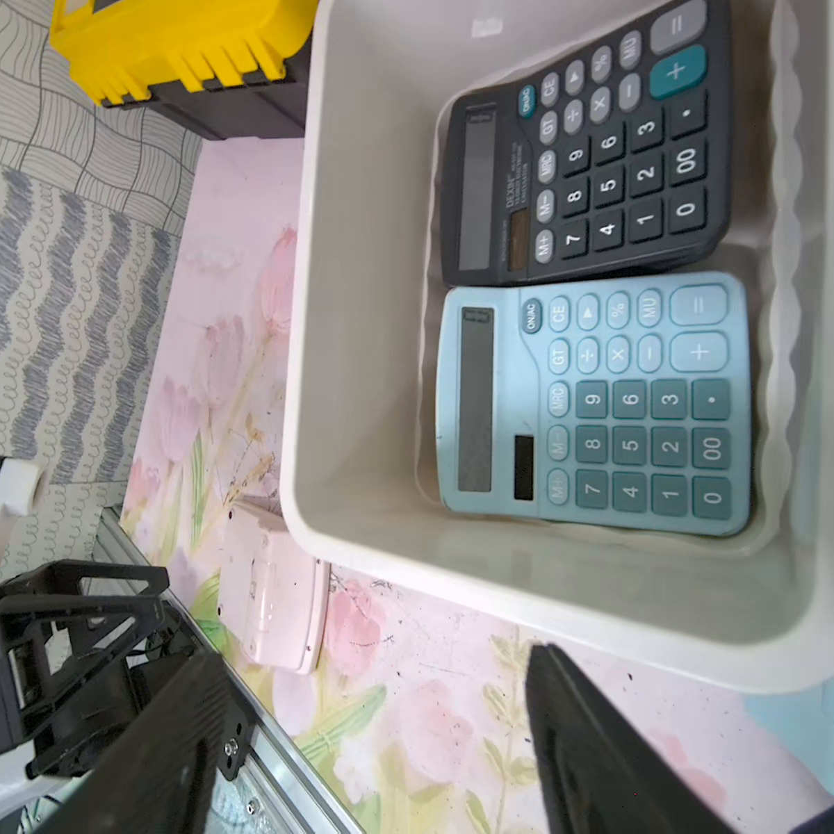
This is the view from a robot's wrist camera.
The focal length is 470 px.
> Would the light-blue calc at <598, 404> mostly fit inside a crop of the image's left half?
no
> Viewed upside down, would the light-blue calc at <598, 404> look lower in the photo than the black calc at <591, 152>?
no
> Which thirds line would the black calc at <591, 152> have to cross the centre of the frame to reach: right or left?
left
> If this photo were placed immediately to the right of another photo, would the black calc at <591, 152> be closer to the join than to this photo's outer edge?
no
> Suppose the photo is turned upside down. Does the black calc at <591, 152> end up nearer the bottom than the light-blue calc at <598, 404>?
yes
